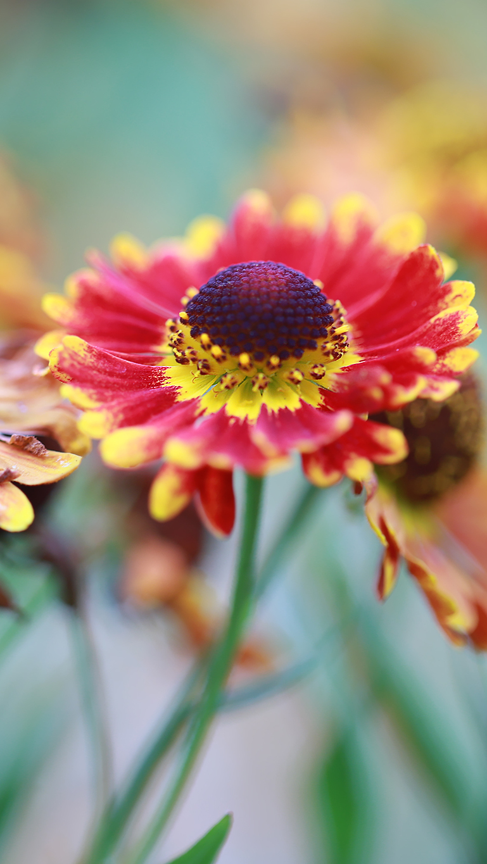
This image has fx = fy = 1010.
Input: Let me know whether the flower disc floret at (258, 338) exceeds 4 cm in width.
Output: No
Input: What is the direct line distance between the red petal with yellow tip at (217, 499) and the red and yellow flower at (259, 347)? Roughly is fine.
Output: Around 2 cm
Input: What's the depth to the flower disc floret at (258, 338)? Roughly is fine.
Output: Around 11 cm
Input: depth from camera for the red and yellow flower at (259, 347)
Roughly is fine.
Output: Around 11 cm
